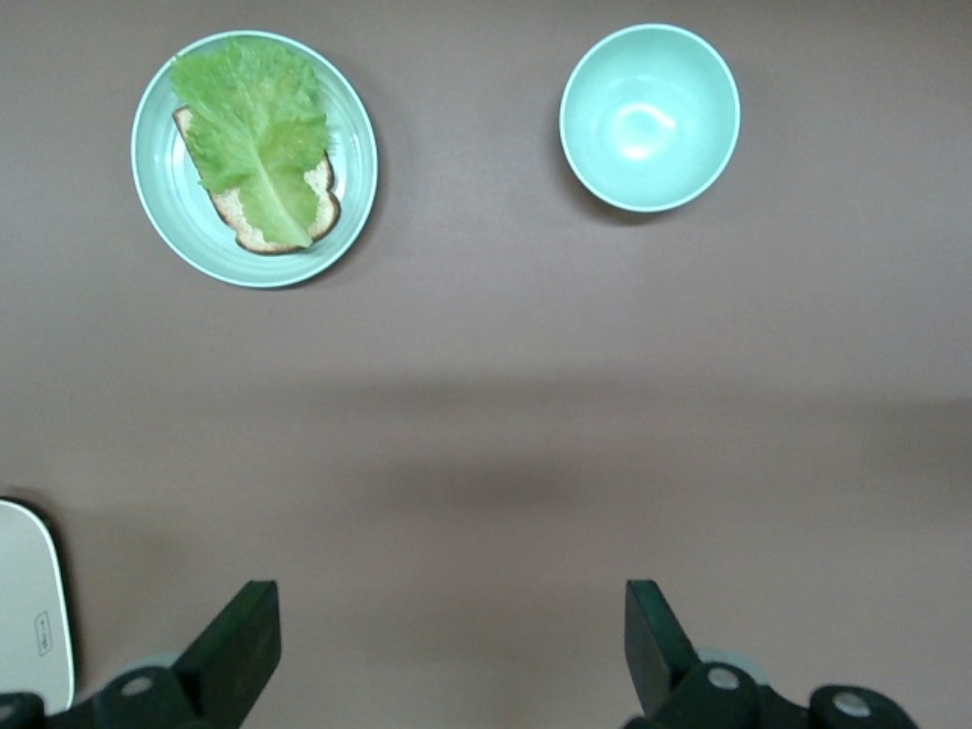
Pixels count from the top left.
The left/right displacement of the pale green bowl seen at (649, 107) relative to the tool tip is 13.8 centimeters right.
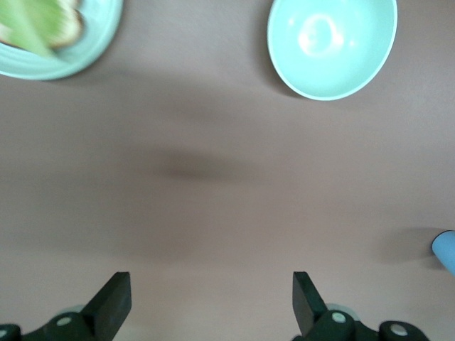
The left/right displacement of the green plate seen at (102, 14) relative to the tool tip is 12.3 centimeters left.
